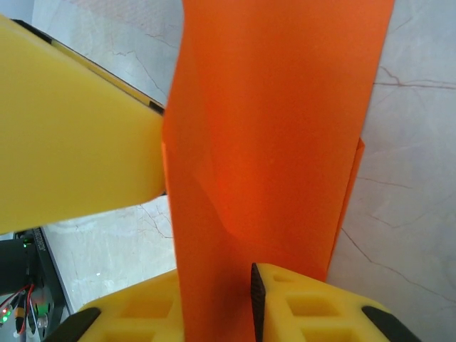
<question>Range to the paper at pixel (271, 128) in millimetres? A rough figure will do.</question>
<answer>99 millimetres.</answer>
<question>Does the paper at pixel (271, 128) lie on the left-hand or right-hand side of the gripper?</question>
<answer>Right.</answer>
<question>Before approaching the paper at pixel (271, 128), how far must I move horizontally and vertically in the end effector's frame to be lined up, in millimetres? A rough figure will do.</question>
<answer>15 millimetres to the right / 43 millimetres up.</answer>
